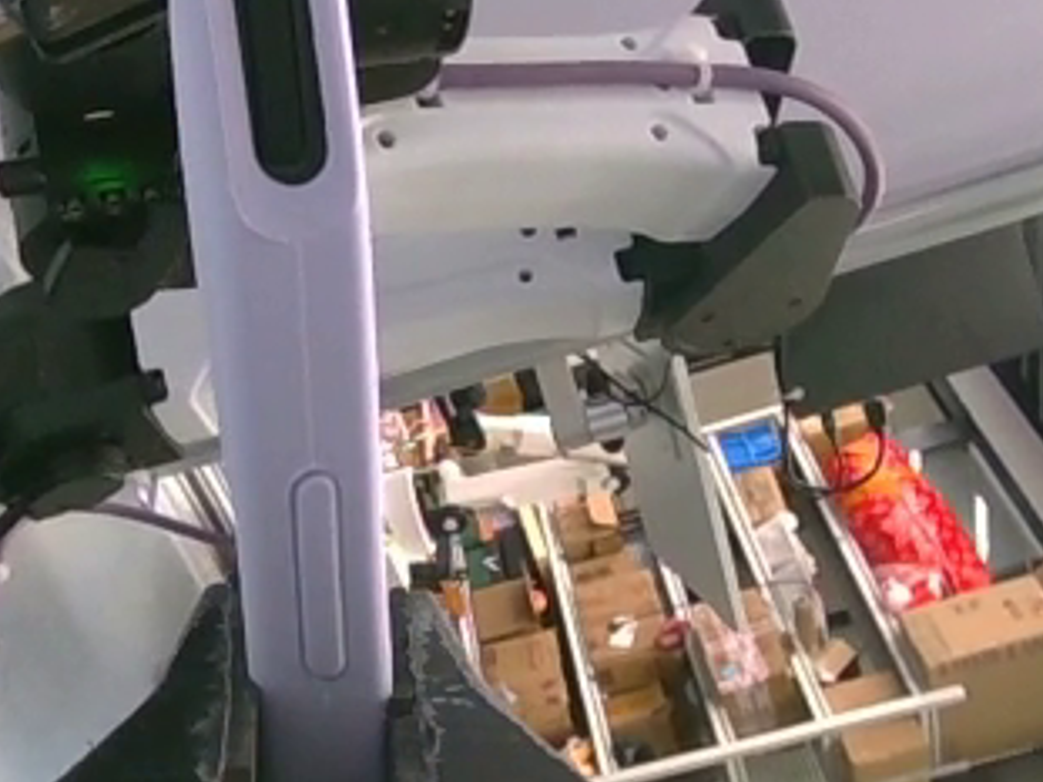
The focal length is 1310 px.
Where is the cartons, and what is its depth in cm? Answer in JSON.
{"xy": [960, 642], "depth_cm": 445.2}
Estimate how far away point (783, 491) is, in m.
5.073
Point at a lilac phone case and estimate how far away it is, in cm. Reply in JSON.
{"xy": [273, 307], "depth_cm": 10.3}
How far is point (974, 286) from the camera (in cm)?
103.6
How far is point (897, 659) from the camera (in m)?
4.576
